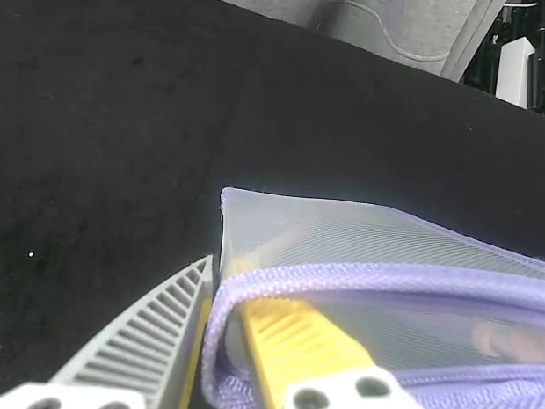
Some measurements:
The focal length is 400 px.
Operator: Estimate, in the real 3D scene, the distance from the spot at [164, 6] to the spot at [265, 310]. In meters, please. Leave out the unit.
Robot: 0.272
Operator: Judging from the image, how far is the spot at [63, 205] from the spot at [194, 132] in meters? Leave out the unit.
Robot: 0.103
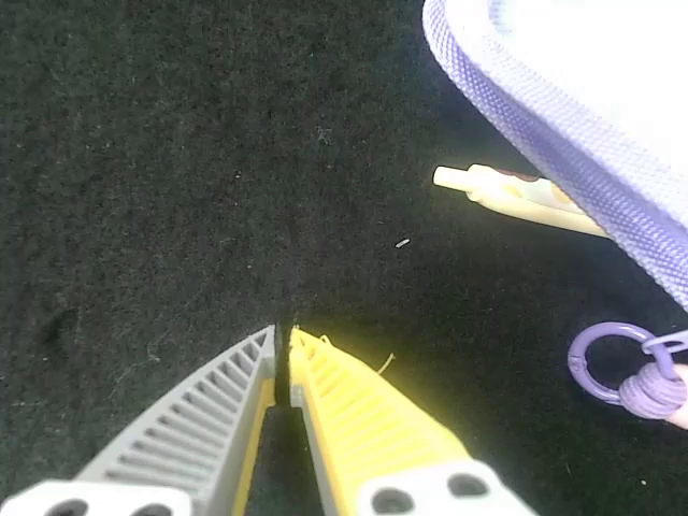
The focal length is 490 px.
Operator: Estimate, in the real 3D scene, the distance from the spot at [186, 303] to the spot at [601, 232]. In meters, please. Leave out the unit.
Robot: 0.126
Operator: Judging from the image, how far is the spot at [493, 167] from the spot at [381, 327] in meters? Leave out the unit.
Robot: 0.061
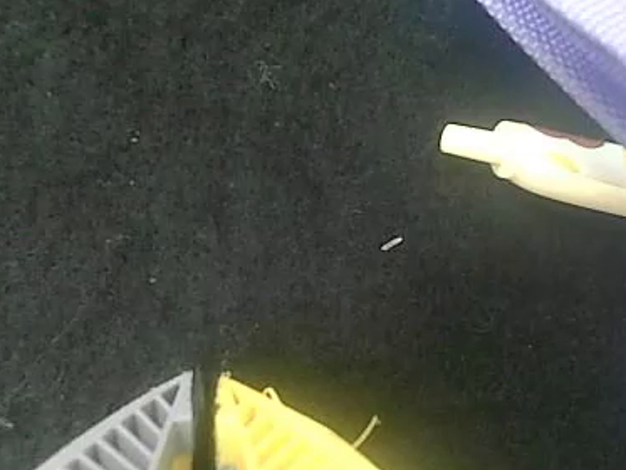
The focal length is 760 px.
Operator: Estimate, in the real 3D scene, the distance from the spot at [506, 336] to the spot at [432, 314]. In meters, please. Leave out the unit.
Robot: 0.015
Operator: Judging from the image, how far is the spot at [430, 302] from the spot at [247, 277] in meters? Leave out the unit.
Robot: 0.036
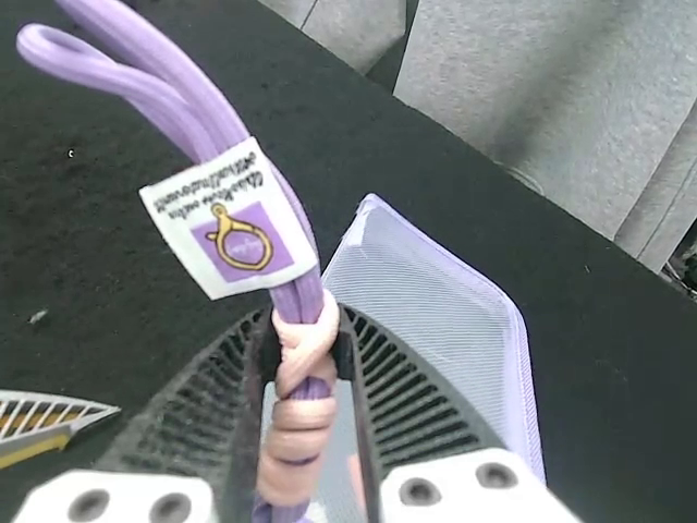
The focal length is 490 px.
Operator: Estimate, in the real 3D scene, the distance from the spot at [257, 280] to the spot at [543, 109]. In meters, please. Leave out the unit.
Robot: 0.523
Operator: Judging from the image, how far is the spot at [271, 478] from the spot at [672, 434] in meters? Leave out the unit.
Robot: 0.272
